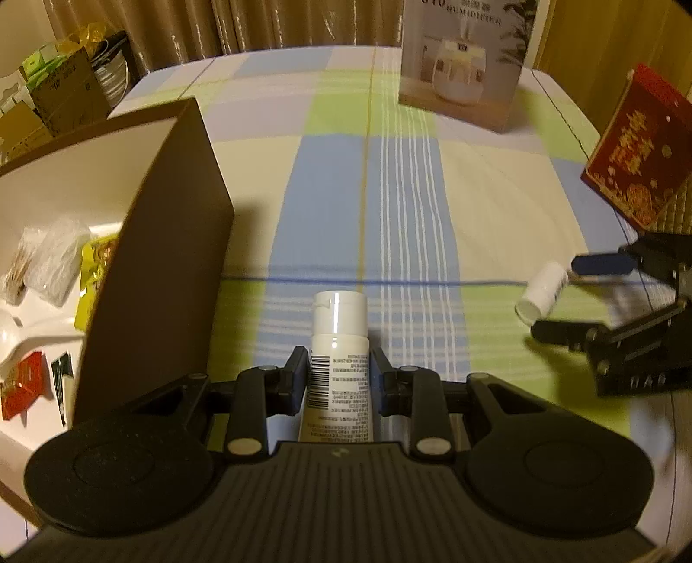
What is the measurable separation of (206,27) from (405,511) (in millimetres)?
1372

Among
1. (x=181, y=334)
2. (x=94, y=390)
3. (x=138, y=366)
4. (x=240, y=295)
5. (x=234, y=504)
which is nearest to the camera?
(x=234, y=504)

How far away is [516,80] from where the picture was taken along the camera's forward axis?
244mm

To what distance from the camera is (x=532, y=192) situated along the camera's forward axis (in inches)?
10.94

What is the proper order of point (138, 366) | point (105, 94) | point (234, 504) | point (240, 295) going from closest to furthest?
1. point (234, 504)
2. point (138, 366)
3. point (240, 295)
4. point (105, 94)

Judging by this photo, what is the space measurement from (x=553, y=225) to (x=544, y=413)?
0.26 meters

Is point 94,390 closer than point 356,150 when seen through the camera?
Yes

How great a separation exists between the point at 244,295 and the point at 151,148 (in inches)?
5.20

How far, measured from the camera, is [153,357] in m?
0.14

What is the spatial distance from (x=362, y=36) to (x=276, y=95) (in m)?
1.01

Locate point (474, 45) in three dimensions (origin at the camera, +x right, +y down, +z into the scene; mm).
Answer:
(130, -226, 235)

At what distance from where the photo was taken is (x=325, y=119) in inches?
13.14

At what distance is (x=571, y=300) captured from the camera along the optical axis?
21.9cm

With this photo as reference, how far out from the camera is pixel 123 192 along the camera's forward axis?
227 mm

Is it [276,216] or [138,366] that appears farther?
[276,216]

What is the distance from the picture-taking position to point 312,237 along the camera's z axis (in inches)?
10.02

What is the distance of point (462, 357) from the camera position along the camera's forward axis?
0.20 m

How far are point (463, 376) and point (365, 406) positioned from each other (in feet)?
0.33

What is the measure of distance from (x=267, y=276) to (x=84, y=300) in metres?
0.17

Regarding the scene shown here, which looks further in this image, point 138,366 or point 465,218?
point 465,218

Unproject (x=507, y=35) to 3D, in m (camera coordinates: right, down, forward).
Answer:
(0.156, -0.227, 0.208)

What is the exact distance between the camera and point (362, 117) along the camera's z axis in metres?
0.33

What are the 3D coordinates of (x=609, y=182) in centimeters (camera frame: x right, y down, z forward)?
(29.6, -10.5, 25.1)
